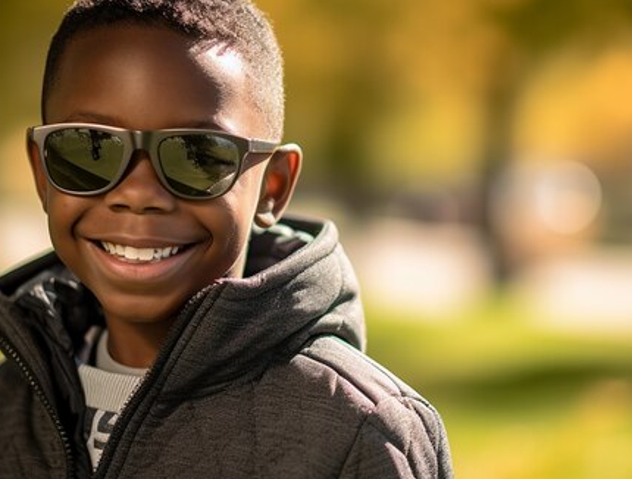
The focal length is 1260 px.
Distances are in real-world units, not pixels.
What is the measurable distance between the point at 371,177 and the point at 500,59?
33.1 feet

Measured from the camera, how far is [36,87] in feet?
49.3

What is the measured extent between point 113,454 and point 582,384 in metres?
8.17

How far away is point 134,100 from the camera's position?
230 cm

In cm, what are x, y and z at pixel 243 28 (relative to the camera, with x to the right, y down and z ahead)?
(-14, -40, 241)

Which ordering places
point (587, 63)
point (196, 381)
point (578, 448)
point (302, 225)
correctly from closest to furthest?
point (196, 381), point (302, 225), point (578, 448), point (587, 63)

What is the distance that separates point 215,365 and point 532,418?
683cm

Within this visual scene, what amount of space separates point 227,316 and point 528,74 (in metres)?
11.5

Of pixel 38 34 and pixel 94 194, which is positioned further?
pixel 38 34

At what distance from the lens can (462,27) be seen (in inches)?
402

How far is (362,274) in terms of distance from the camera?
62.6ft

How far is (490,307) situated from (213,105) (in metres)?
13.1

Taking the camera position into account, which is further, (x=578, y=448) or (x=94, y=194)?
(x=578, y=448)

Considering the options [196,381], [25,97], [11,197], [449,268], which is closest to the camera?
[196,381]

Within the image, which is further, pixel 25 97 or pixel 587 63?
pixel 25 97

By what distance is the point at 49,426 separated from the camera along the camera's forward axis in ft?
8.15

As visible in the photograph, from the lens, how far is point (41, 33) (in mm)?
12908

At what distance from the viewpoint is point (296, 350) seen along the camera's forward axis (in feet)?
7.64

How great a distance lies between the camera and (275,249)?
2685 millimetres

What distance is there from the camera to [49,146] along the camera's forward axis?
2374 millimetres

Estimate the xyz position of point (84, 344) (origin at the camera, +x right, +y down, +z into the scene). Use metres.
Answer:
(-0.49, 0.22, 2.72)

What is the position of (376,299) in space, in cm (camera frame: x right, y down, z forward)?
(78, 76, 1612)

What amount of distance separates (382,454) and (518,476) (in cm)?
523
